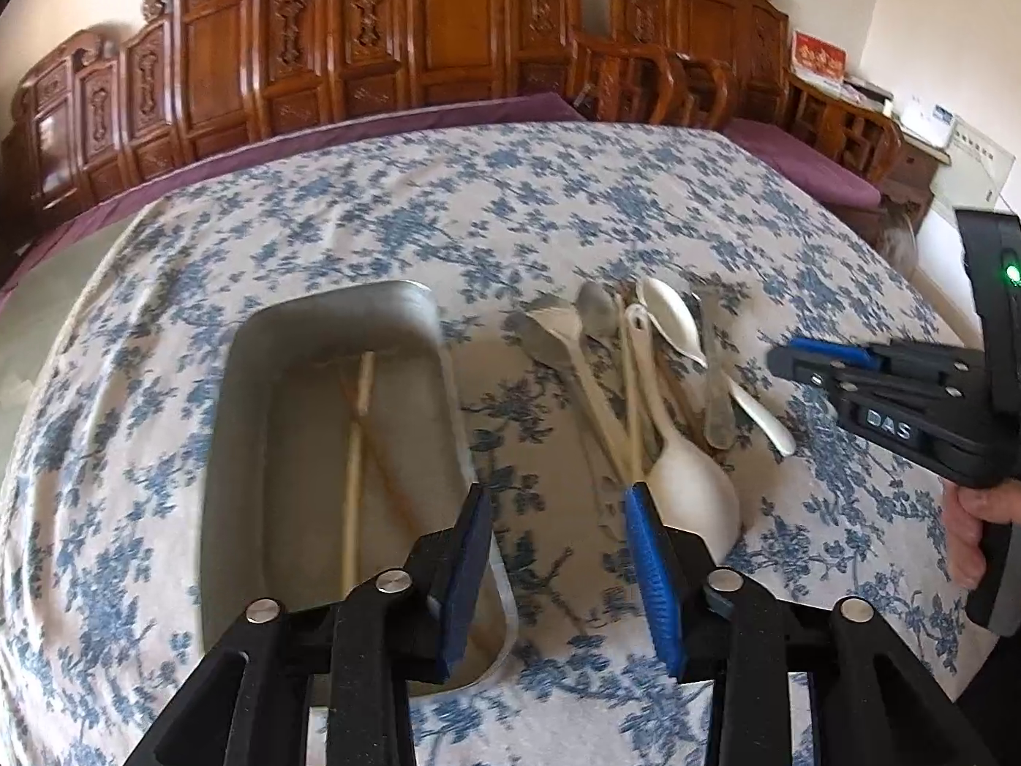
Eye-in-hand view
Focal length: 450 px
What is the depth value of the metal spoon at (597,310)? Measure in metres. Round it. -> 0.30
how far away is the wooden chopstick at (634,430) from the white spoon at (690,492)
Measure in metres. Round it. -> 0.05
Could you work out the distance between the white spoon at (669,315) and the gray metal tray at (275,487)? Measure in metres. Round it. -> 0.27
